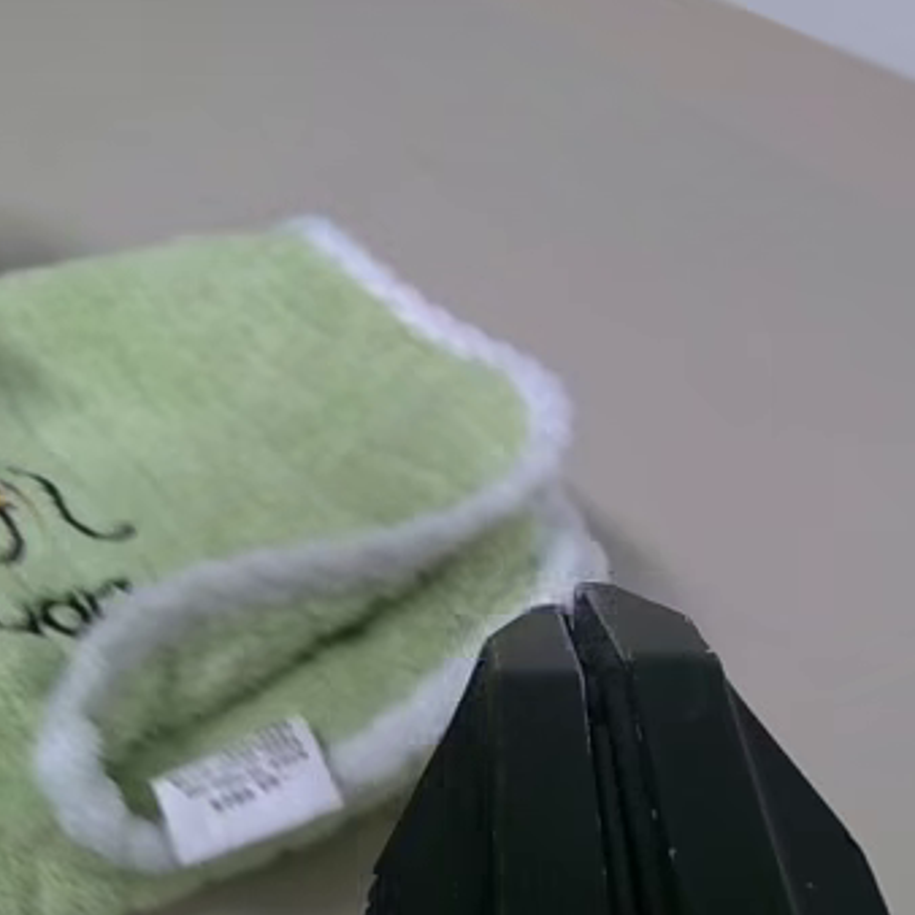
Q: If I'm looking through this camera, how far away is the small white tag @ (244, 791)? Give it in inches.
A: 6.2 in.
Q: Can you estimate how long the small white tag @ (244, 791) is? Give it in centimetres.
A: 2.5 cm.
